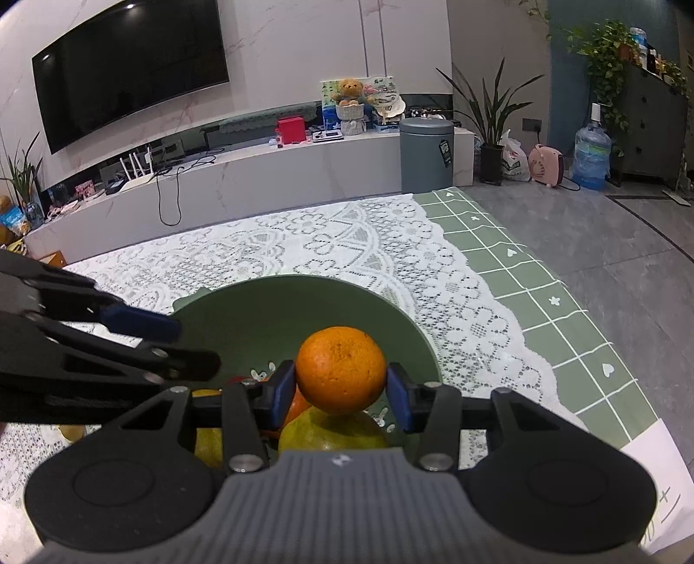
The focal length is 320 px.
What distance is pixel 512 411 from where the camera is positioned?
7.7 cm

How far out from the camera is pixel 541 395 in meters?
0.219

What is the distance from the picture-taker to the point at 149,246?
0.518 m

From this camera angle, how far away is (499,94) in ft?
4.774

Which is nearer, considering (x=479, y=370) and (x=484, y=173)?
(x=479, y=370)

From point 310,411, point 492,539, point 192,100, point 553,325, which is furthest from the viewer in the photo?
point 192,100

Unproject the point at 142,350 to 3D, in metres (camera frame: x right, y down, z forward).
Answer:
(-0.088, 0.026, 0.122)

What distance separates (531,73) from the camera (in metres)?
1.456

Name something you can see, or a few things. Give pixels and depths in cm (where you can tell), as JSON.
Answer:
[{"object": "green checked mat", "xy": [542, 294], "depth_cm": 31.0}, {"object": "low TV bench", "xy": [260, 173], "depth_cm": 146.6}, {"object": "white paper", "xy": [655, 473]}, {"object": "pear", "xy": [332, 429], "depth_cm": 16.0}]

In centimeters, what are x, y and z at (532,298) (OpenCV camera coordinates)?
(20.5, 0.6, 30.9)

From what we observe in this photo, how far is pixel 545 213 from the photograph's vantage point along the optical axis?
136.1cm

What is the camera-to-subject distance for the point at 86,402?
0.259 ft

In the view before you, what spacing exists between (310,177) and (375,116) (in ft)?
1.624

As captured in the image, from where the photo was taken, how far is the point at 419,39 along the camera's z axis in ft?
4.421

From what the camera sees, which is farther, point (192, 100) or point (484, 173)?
point (484, 173)

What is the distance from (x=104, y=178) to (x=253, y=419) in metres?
2.174

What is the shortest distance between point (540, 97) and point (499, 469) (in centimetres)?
239.1

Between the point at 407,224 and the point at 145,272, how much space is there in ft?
1.338
